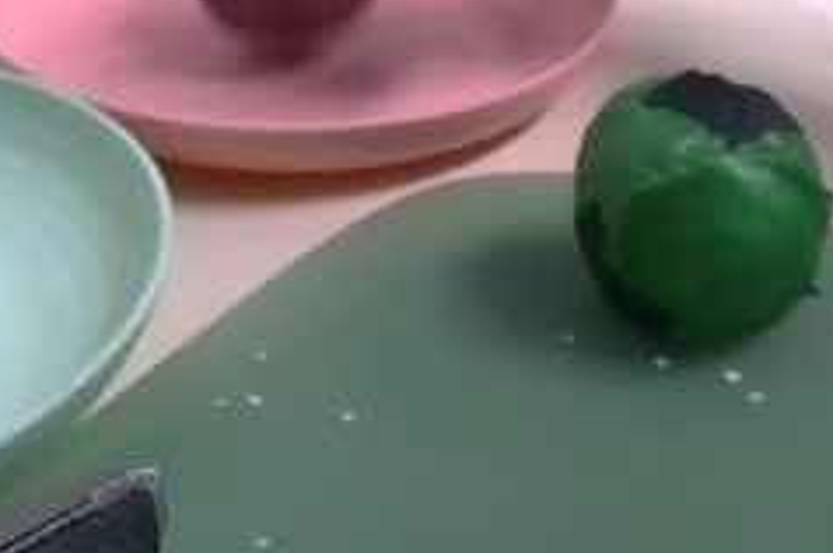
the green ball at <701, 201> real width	0.05 m
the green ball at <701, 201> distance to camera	0.28 m
